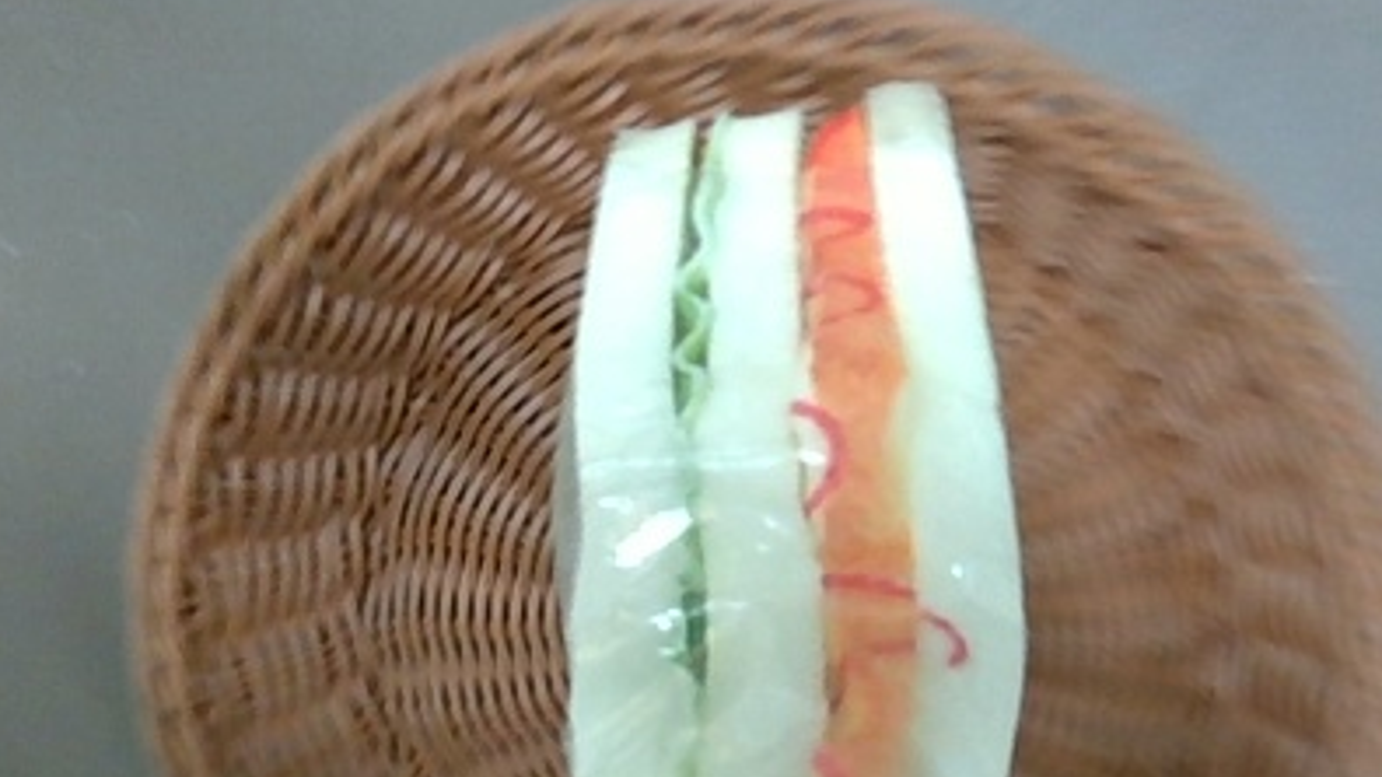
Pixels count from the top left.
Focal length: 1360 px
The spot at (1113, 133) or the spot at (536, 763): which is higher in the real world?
spot at (1113, 133)

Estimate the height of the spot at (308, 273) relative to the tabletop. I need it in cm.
5.0

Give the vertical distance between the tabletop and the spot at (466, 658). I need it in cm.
1.5

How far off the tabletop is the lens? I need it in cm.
34.6

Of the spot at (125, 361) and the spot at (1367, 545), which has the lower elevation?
spot at (125, 361)

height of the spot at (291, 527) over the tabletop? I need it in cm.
2.9

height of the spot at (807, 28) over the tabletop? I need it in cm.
5.7

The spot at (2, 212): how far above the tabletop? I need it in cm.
0.0

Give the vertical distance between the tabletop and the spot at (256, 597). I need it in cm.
3.6

